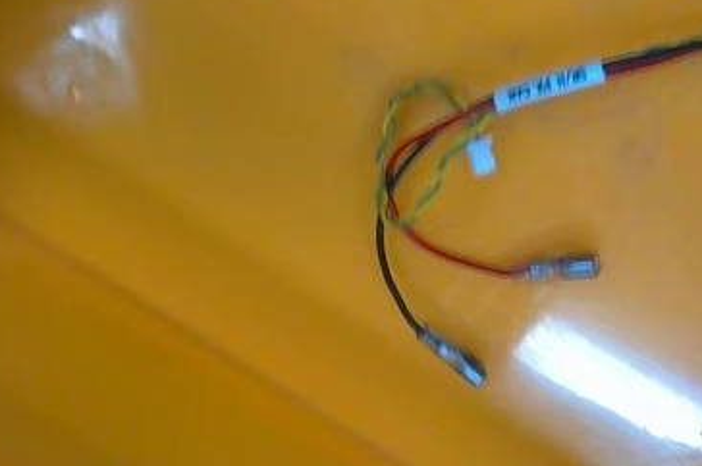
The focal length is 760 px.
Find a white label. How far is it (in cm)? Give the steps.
Pixel: (593, 74)
Edge pixels: (495, 101), (602, 71)
Apparent size = sqrt((602 - 495)**2 + (101 - 71)**2) = 111 px
Real size ~ 2.4 cm
Distance = focal length * real size / apparent size = 760 * 2.4 / 111 = 16.4 cm
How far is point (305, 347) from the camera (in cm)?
22.3
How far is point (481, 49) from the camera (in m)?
0.168
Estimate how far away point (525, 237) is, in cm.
19.0
